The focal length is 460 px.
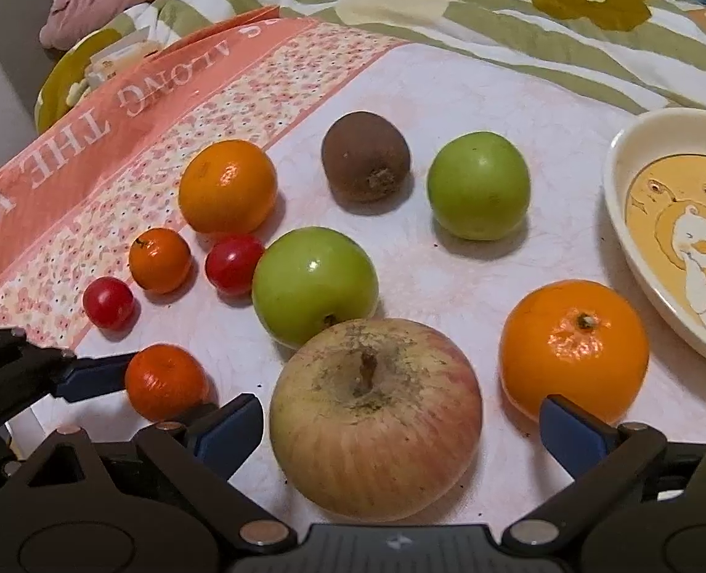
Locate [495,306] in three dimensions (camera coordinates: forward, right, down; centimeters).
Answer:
(20.9, 6.7, 0.9)

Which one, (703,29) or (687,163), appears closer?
(687,163)

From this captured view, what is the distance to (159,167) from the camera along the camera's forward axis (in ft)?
1.045

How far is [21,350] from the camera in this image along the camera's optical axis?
0.155 metres

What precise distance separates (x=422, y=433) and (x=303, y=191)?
18.7 centimetres

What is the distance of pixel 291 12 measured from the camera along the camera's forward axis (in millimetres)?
874

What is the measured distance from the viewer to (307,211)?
0.264 m

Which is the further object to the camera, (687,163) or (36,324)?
(36,324)

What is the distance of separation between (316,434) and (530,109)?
10.46 inches

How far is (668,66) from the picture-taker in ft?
1.818

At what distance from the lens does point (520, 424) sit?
176mm

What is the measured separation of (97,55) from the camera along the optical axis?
27.61 inches

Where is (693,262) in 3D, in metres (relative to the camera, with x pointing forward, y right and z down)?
(0.194, 0.179, -0.014)

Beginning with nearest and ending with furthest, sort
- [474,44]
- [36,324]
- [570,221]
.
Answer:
[570,221]
[36,324]
[474,44]

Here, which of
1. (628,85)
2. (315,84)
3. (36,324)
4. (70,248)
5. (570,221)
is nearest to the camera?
(570,221)

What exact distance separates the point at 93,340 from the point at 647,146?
35.3 cm

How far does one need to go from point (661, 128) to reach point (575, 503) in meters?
0.264

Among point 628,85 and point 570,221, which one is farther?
point 628,85

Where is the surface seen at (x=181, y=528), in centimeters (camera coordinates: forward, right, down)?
(5.6, -2.5, 3.4)

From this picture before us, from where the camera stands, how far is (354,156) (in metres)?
0.238

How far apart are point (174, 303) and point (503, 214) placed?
0.587 ft

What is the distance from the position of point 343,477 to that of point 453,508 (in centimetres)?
6.4

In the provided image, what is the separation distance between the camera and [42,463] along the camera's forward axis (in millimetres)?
70
